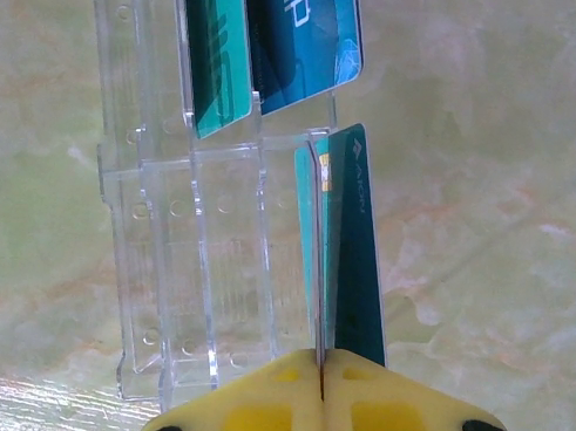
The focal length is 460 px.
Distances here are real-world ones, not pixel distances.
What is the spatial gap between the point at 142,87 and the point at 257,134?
62 millimetres

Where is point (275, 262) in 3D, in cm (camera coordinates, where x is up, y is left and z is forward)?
(-2.3, 0.6, 22.9)

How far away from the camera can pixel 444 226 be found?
22.7 cm

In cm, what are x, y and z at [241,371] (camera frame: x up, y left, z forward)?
(-7.8, 2.3, 23.1)

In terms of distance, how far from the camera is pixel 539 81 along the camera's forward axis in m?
0.223

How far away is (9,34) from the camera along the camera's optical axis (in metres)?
0.229

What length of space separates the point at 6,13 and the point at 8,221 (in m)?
0.104

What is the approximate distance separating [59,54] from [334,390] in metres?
0.225

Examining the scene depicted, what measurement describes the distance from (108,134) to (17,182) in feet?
0.168

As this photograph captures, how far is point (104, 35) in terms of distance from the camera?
8.96 inches

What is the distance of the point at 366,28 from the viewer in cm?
22.4

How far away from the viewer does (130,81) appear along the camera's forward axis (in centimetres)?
22.8

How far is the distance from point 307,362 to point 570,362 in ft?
0.676

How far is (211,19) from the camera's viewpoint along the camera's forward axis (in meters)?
0.158

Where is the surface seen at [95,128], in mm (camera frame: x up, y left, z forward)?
(44, 95, 230)

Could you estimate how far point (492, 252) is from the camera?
0.743ft

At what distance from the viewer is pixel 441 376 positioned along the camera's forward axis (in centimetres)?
22.9

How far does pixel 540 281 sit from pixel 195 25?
202 mm
